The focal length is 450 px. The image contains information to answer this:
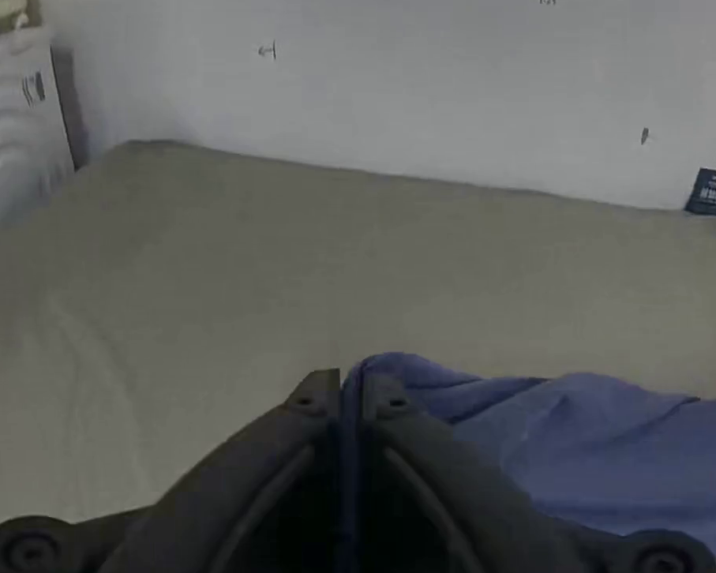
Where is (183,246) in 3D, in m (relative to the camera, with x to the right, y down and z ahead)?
(-0.323, -0.065, 0.791)

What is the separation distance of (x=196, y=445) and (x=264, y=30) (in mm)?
888

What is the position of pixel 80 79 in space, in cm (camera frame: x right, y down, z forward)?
(-83.1, -57.1, 105.3)

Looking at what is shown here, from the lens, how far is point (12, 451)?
456mm

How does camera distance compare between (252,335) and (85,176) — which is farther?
(85,176)

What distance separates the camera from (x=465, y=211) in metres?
0.952

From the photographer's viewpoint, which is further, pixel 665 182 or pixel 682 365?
pixel 665 182

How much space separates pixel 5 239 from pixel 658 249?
56.09 inches

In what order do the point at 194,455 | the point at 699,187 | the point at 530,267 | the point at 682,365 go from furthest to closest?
the point at 699,187
the point at 530,267
the point at 682,365
the point at 194,455

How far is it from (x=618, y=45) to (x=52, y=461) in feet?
4.242

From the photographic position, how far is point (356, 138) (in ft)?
3.501

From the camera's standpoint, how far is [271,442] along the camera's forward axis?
0.087 m

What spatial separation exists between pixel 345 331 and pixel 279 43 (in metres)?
0.701

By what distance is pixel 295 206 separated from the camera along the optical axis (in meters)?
0.920

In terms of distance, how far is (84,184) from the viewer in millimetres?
911

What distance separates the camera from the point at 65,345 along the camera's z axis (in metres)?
0.593

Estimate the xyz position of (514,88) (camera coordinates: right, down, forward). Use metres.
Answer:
(0.369, -0.446, 0.925)

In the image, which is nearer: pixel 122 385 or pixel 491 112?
pixel 122 385

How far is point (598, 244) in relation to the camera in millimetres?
887

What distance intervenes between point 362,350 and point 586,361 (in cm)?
35.2

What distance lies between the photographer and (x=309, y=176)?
1.022 meters

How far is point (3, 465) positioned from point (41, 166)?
845mm

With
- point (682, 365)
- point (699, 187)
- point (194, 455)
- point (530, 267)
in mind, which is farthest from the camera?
point (699, 187)
